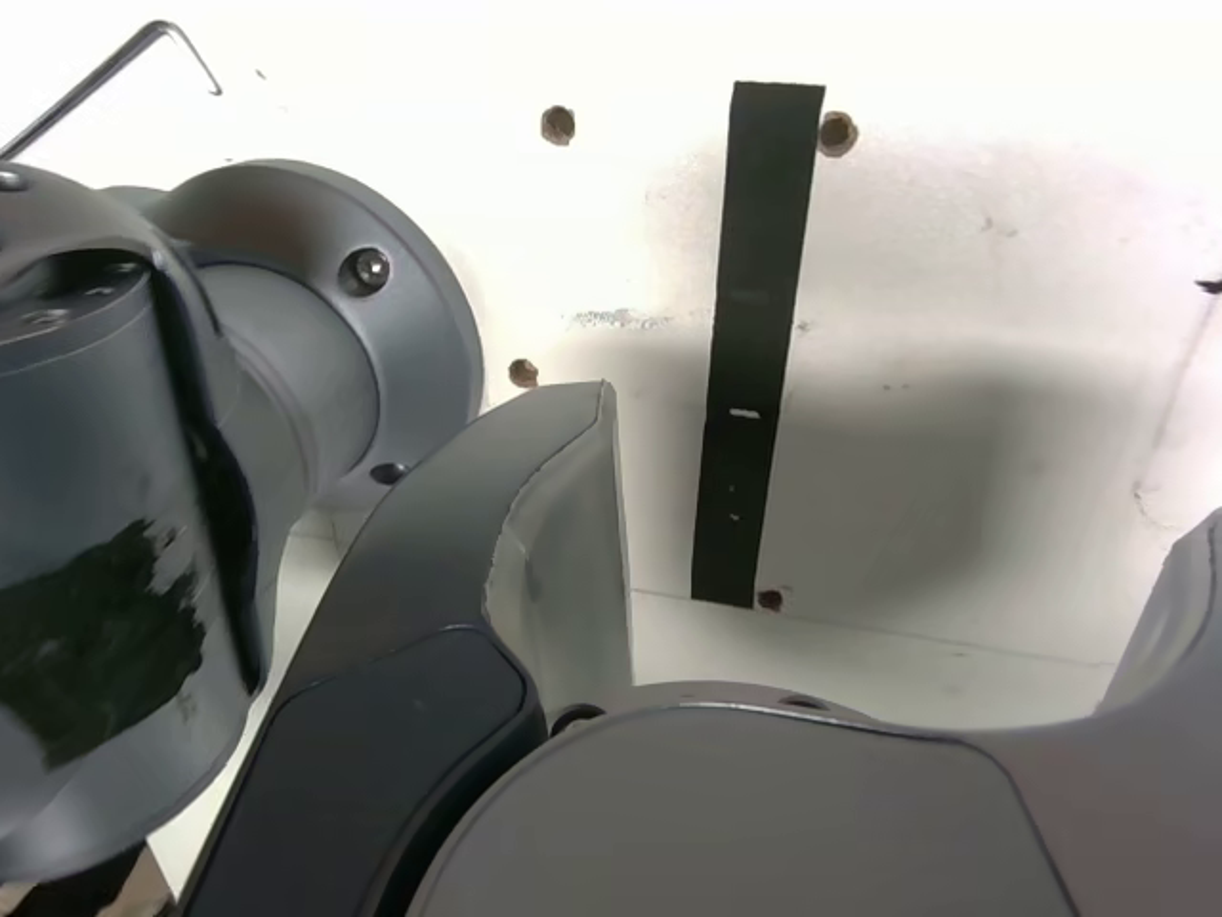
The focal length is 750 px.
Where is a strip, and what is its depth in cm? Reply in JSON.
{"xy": [755, 325], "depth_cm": 19.1}
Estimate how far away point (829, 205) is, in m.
0.173
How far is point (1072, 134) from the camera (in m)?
0.156
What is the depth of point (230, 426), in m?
0.146
